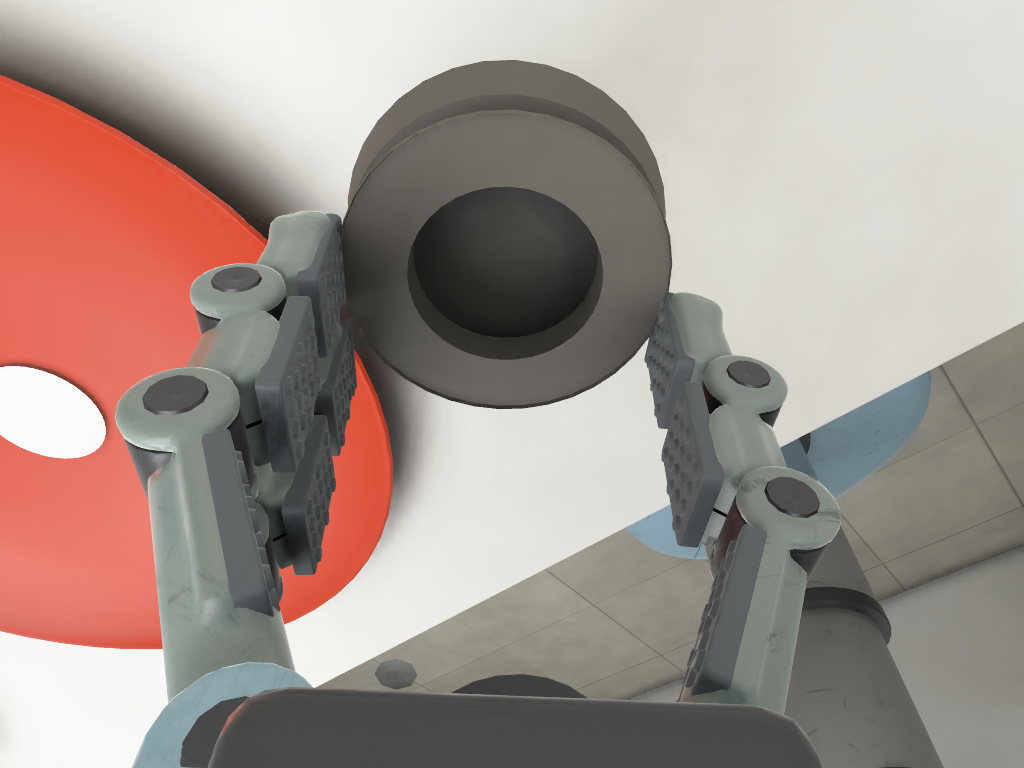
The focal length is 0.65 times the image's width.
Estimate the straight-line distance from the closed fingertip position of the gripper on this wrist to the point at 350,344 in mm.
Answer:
34

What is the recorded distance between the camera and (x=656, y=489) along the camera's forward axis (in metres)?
0.346

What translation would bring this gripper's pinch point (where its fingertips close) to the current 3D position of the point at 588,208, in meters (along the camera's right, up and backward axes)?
(0.017, 0.024, 0.013)

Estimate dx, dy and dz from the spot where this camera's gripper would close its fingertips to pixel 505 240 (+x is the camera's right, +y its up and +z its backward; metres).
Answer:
(0.001, 0.024, -0.016)

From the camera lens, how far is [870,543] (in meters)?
1.488

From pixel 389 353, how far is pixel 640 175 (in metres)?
0.067

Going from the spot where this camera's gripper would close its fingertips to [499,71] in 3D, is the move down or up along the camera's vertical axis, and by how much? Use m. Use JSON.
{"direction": "up", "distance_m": 0.052}

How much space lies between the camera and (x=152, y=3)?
212 millimetres

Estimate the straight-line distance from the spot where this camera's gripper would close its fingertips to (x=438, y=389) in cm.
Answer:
2.5

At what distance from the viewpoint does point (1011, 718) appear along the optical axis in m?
1.313

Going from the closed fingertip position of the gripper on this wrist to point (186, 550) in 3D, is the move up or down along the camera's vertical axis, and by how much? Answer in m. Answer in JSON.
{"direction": "down", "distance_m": 0.029}

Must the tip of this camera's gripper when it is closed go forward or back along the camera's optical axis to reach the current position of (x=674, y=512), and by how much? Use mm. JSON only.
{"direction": "back", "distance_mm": 27}

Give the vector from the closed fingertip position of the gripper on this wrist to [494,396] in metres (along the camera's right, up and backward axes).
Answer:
(-0.002, -0.014, -0.016)

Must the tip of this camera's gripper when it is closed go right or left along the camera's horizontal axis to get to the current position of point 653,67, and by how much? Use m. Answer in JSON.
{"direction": "right", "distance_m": 0.049}

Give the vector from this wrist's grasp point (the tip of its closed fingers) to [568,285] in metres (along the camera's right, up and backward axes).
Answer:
(0.016, 0.014, -0.024)

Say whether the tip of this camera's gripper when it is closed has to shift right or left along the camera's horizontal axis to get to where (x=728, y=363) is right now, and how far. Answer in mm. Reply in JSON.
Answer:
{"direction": "right", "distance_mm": 43}

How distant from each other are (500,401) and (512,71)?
7.3 centimetres

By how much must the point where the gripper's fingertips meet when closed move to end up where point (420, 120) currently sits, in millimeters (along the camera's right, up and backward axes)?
(-16, 41, 14)

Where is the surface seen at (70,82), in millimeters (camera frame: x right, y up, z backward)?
(-149, 102, -226)

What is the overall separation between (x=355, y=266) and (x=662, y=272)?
6.4cm
